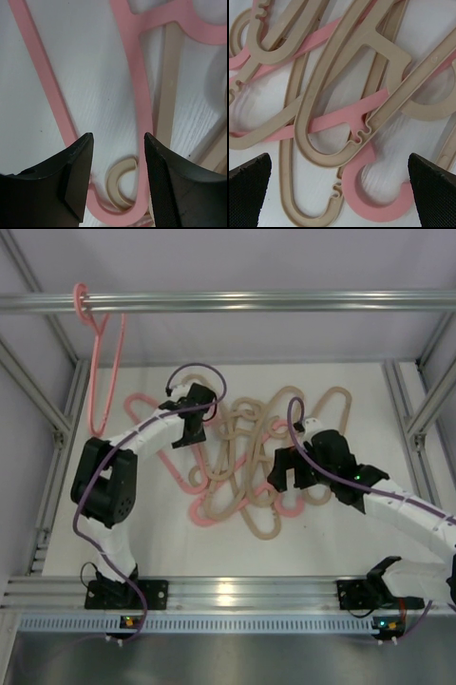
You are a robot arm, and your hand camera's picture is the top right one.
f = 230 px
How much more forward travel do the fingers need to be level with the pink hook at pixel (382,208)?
1.0 centimetres.
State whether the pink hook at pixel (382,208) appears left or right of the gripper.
Right.
